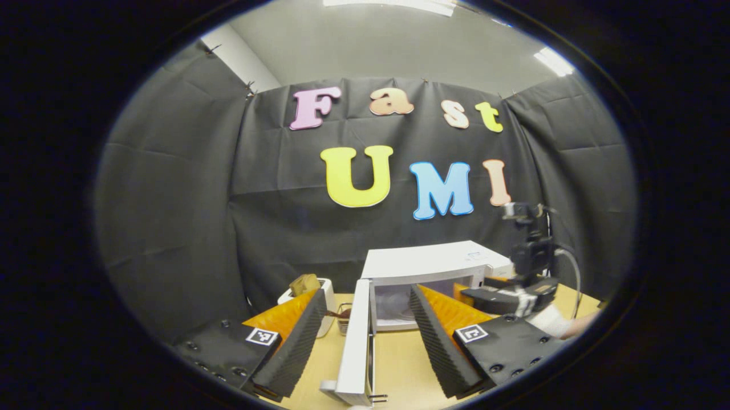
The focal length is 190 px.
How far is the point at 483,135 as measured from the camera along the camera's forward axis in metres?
0.918

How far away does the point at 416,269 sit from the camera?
1.503 feet

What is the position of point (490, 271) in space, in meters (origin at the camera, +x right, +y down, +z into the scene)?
(0.342, 0.198, 0.382)

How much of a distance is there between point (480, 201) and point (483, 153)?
0.356m

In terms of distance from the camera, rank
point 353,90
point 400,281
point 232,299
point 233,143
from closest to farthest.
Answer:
point 400,281 → point 232,299 → point 233,143 → point 353,90

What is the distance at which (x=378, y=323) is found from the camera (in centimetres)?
48.5

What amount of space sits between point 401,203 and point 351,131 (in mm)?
506

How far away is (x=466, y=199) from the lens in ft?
2.862

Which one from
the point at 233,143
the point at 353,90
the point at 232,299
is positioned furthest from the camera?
the point at 353,90

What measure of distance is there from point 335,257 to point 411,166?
62.7cm

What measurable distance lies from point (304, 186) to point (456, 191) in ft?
2.535

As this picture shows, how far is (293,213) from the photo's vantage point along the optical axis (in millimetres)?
801

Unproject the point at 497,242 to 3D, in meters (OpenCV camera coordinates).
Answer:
(0.786, 0.234, 0.852)

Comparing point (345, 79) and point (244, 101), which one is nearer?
point (244, 101)

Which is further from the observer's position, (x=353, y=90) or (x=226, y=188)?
(x=353, y=90)

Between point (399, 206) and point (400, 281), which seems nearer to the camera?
point (400, 281)

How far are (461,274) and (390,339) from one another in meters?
0.322

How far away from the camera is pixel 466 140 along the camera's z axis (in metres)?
0.912

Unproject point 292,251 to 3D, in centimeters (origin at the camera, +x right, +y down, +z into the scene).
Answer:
(-33.6, 23.3, 78.2)

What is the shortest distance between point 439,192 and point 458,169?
200 mm

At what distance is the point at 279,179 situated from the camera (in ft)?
2.650

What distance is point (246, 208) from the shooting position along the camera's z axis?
0.749 metres

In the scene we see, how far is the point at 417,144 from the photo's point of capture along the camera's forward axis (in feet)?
2.965
